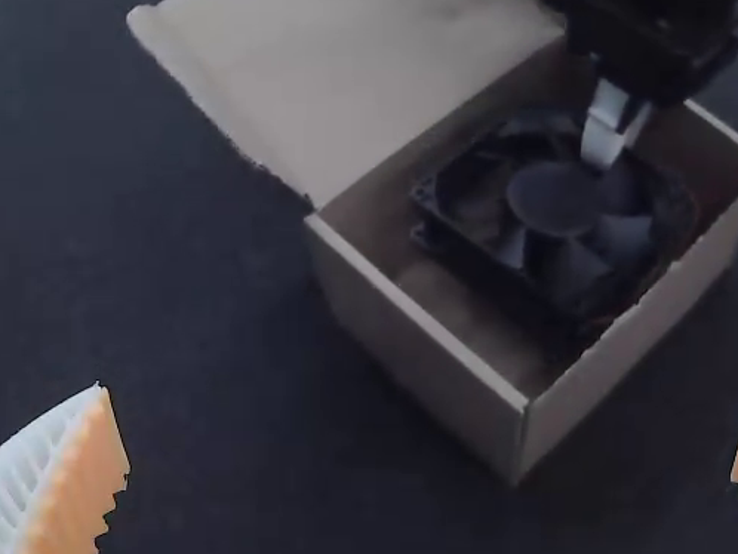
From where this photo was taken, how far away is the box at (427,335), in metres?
0.309 m.
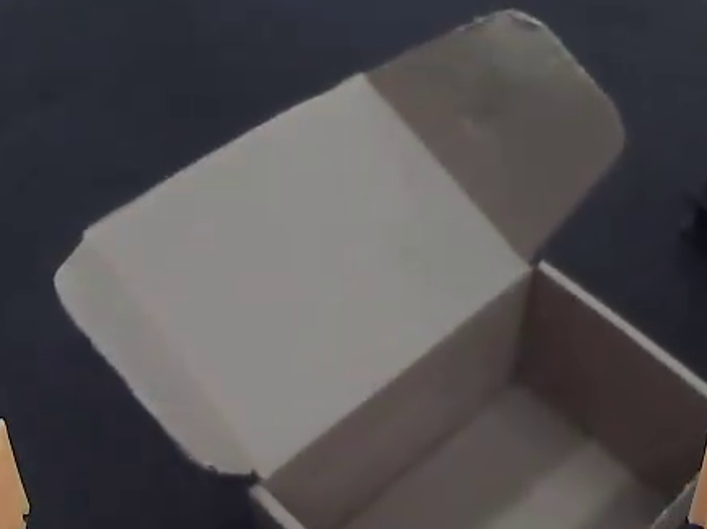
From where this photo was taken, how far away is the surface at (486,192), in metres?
0.408 m.
